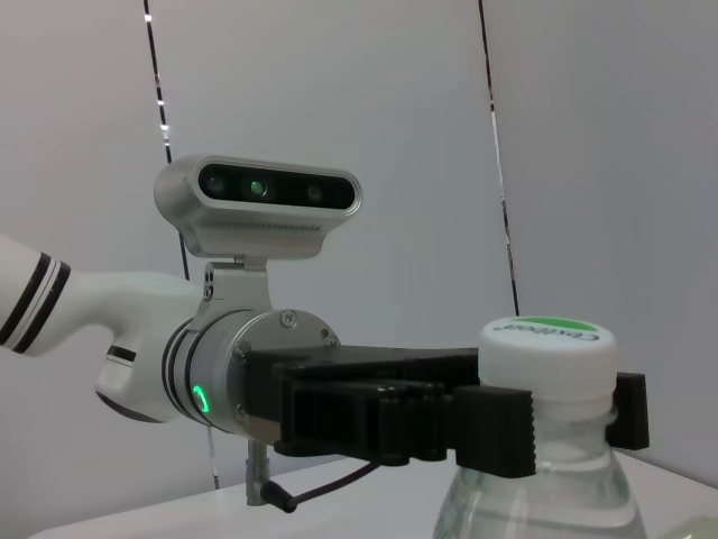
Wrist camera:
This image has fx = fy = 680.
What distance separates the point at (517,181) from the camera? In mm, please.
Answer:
About 868 mm from the camera.
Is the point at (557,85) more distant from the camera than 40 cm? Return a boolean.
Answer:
true
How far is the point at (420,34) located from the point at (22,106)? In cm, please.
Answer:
47.2 cm or so.
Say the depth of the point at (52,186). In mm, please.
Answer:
The point at (52,186) sits about 721 mm away.
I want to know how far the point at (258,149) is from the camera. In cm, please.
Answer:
I'd say 79.2 cm.
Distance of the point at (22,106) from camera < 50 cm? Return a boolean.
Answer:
false
